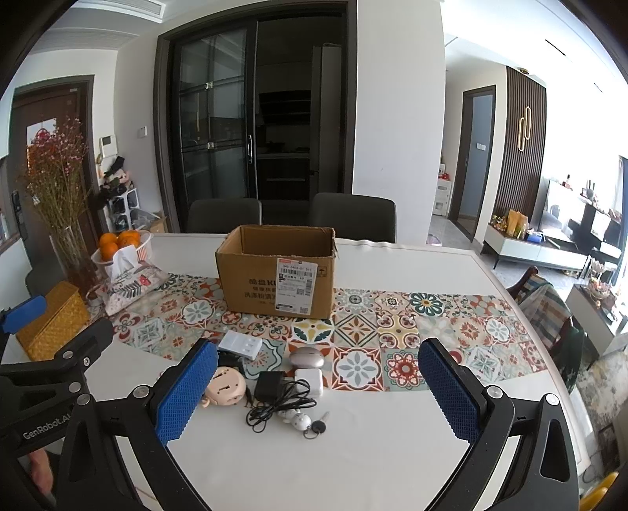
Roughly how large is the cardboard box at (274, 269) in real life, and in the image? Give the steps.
Real size ≈ 23.0 cm
Endpoints: (217, 266), (333, 273)
Size in pixels = sqrt((333 - 217)^2 + (273 - 266)^2) = 116 px
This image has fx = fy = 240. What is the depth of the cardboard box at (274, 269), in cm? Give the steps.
Depth = focal length * real size / size in pixels = 240 * 23.0 / 116 = 47.6 cm
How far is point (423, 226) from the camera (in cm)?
166.0
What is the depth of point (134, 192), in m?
1.631
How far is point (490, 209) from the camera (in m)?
2.236
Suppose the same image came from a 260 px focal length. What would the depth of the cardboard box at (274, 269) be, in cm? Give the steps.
Depth = focal length * real size / size in pixels = 260 * 23.0 / 116 = 51.6 cm
